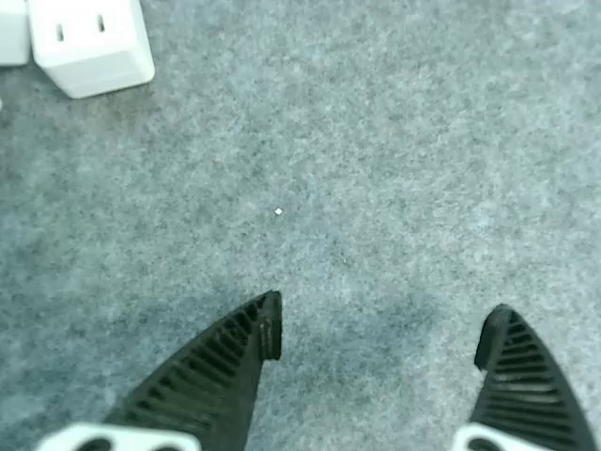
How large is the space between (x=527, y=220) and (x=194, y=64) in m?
0.124

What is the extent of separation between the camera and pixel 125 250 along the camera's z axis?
0.135 meters

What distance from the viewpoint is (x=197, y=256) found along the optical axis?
136mm

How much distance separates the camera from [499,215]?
0.469ft

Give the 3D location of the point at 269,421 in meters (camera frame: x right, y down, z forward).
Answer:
(-0.013, 0.060, 0.131)

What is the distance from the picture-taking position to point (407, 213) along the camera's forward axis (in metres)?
0.141

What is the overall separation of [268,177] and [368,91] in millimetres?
46

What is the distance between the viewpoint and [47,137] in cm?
13.8

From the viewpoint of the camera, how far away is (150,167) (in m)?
0.139

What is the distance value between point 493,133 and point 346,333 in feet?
0.277

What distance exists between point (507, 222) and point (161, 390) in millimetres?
117

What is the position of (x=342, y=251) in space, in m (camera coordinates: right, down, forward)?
(0.010, 0.008, 0.138)

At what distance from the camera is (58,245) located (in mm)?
134

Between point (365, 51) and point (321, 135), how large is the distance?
0.112ft

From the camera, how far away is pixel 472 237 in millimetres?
141

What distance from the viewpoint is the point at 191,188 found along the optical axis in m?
0.139

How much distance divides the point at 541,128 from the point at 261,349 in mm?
120

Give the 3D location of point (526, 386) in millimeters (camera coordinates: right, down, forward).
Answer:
(44, 33, 87)
